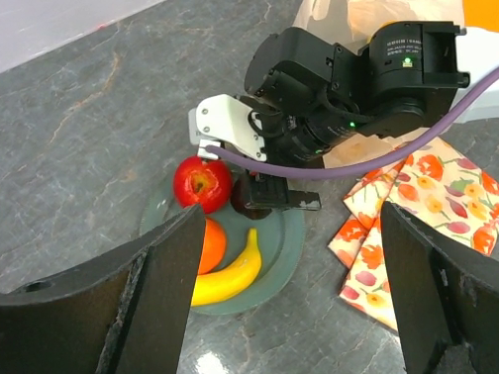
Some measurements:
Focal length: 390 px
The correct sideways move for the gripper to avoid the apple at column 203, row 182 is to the right.
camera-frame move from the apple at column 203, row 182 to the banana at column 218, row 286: 0.02 metres right, 0.12 metres down and 0.02 metres back
